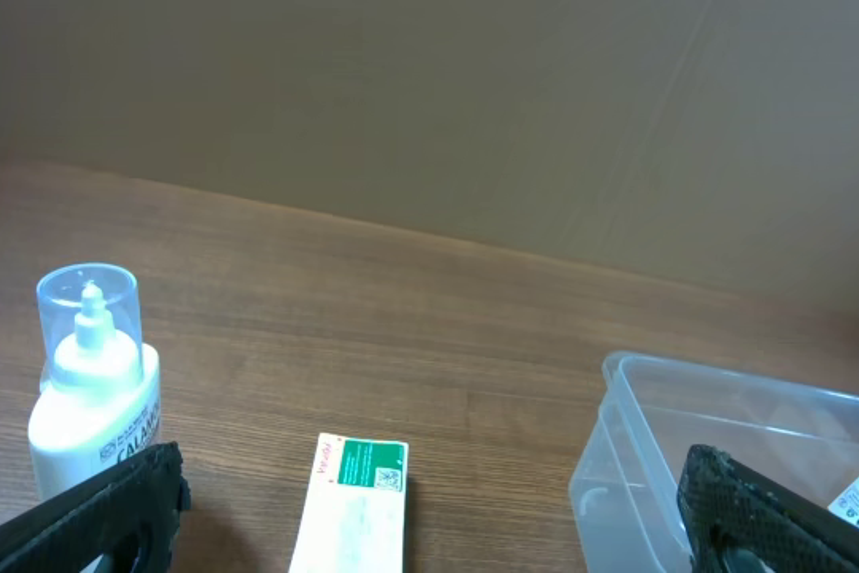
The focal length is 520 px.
* **the small bottle at x=93, y=424 horizontal offset from tool tip:** 12 cm left.
* **the container at x=818, y=436 horizontal offset from tool tip:** 24 cm right.
* **distance from camera to the container at x=818, y=436:** 32 cm.
* **gripper advance to level with the small bottle at x=93, y=424:** 7 cm.
